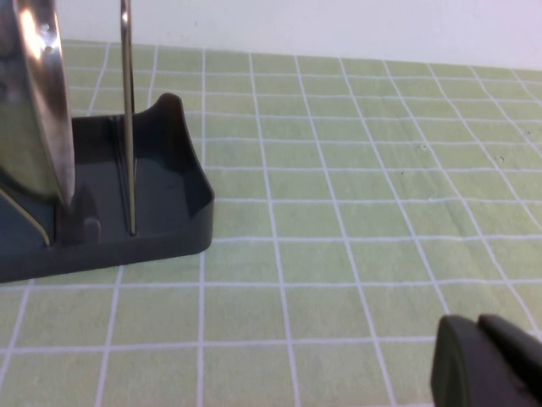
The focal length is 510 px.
Operator: For this image, is the surface at (105, 265) less than 0.2 meters away from the camera?
Robot: No
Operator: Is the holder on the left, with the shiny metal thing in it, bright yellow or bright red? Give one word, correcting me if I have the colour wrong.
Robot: Black
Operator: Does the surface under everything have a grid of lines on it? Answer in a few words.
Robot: Yes, pale grid lines.
Operator: I want to know how far the green checked mat @ (356, 170) is from the surface at (105, 265). Give it in m. Just the number.
Robot: 0.25
Operator: What distance is the green checked mat @ (356, 170) from the camera at? Give it in m. Just the number.
Robot: 0.50
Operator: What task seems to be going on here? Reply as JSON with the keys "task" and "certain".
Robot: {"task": "putting a shiny round metal object into a holder or taking it out", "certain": false}
